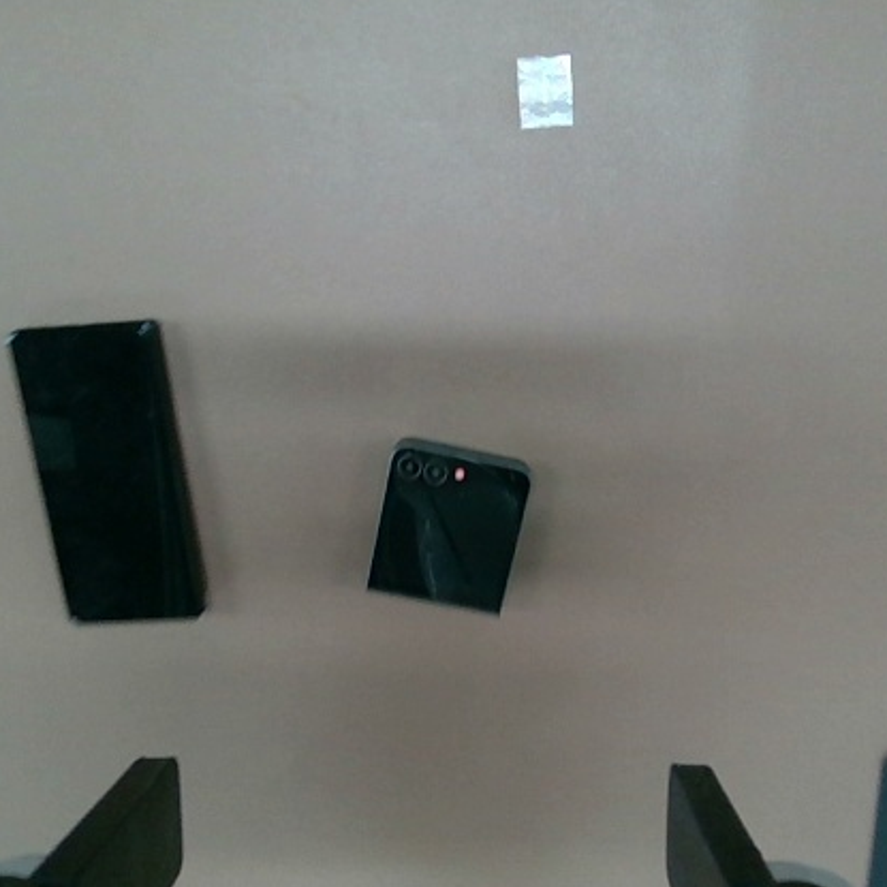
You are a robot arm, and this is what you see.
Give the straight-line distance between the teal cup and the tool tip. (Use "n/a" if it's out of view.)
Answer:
n/a
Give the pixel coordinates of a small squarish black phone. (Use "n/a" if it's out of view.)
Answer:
447,526
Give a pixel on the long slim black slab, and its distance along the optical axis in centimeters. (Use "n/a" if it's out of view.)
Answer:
105,471, 41.2 centimetres
